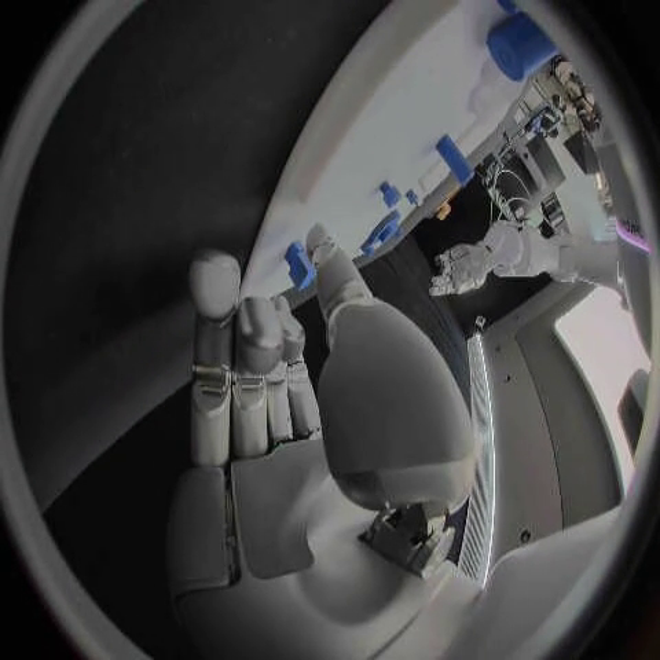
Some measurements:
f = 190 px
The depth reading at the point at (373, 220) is 0.22 m.
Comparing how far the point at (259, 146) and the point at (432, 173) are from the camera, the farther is the point at (432, 173).
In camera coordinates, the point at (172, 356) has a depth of 0.14 m.
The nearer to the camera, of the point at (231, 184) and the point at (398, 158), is the point at (231, 184).
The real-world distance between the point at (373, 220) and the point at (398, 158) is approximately 0.12 m.
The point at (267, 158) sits 0.07 m from the camera.
